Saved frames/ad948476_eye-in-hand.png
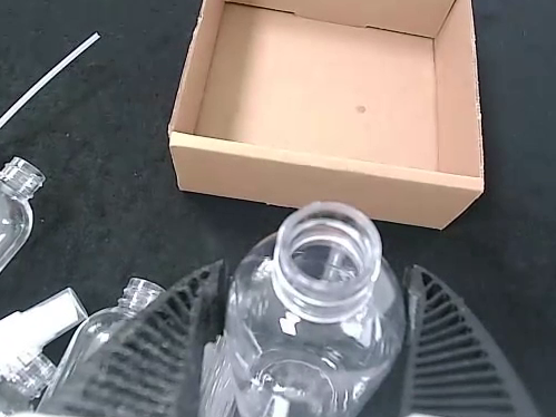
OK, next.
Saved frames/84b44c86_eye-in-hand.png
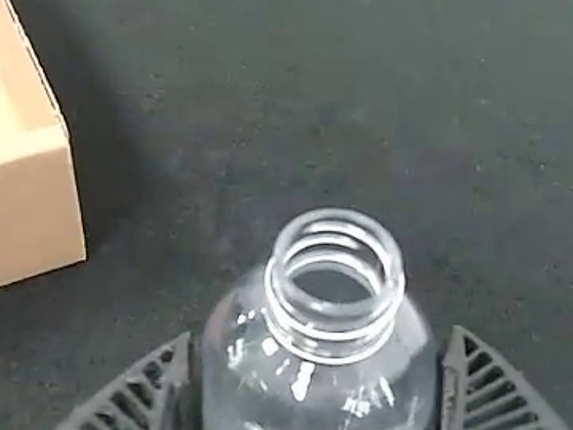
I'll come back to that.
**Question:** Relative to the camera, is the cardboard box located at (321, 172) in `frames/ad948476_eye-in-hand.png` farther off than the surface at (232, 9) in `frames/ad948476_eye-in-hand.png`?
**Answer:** no

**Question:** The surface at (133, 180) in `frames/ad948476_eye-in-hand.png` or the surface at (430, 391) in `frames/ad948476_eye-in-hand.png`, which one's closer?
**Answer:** the surface at (430, 391) in `frames/ad948476_eye-in-hand.png`

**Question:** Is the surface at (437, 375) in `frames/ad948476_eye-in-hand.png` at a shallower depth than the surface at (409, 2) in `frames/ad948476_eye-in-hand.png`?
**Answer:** yes

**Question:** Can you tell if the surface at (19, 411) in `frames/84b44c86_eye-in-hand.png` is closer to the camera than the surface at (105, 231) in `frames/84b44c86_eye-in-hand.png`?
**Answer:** yes

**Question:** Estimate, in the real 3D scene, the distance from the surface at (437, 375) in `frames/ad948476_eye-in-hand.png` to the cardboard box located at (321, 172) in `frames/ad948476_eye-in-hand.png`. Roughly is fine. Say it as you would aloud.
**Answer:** fifteen centimetres

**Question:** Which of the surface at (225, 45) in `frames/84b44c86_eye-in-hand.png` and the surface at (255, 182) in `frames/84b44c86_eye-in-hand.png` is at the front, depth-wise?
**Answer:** the surface at (255, 182) in `frames/84b44c86_eye-in-hand.png`

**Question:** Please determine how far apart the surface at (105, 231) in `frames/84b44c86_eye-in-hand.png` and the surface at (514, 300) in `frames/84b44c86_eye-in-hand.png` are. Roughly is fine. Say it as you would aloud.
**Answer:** thirteen centimetres

